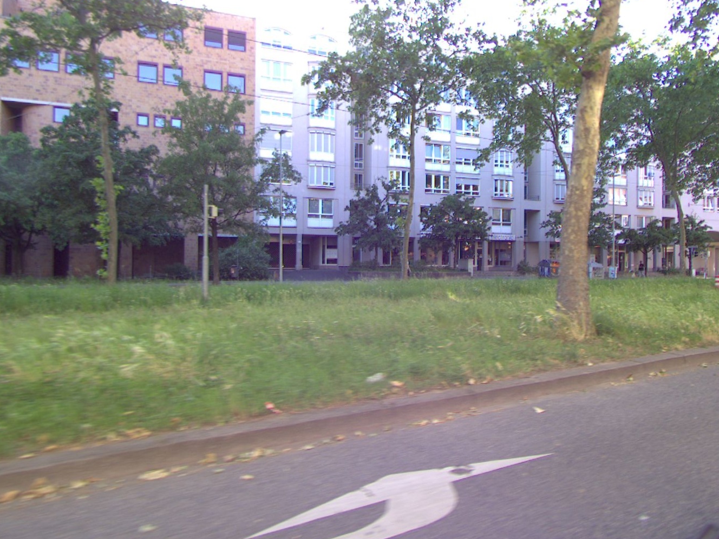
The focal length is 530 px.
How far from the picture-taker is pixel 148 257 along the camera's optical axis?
4369 cm

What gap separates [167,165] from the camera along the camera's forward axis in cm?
2744

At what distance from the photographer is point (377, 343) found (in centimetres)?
695

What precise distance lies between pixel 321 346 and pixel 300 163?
3911 centimetres

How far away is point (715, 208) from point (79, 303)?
70158 mm

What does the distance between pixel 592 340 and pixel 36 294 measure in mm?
12783

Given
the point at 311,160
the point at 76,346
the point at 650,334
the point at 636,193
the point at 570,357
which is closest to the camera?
the point at 76,346

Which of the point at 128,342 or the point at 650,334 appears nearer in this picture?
the point at 128,342

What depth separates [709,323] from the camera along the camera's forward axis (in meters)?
9.34

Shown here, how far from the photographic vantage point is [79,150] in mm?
24562

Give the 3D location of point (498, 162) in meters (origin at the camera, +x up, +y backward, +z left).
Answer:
(10.01, -51.39, -13.50)

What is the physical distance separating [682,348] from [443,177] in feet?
141

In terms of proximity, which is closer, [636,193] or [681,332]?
[681,332]

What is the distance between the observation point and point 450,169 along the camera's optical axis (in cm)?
4947

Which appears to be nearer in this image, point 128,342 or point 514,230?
point 128,342

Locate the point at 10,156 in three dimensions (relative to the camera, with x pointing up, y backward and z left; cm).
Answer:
(647, -3185, 2076)

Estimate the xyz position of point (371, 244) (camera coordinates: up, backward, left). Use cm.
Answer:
(182, -4034, -88)

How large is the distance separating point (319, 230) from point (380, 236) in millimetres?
6884

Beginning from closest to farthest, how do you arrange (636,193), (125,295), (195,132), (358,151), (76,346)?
(76,346), (125,295), (195,132), (358,151), (636,193)

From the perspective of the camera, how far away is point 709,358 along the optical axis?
7.92m

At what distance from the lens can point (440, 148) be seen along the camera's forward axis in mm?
49251

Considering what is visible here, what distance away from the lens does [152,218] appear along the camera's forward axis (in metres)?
33.3

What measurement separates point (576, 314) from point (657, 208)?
192ft
